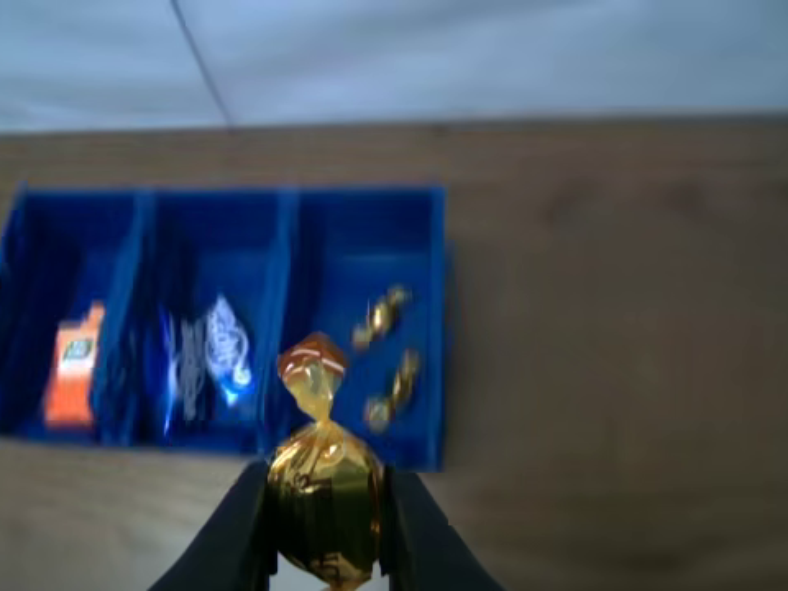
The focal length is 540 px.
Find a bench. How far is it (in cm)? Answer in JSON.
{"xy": [639, 330], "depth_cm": 37.0}
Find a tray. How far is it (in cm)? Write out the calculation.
Pixel: (214, 204)
Edges: (193, 451), (198, 191)
Apparent size = √((198 − 193)² + (451 − 191)²) = 260 px
Physical size ≈ 17.0 cm
Distance = focal length × physical size ÷ apparent size = 540 × 17.0 ÷ 260 = 35.3 cm
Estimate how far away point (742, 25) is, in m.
0.358
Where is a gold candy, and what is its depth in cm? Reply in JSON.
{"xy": [324, 481], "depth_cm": 8.5}
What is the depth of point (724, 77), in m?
0.400
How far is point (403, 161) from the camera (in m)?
0.453
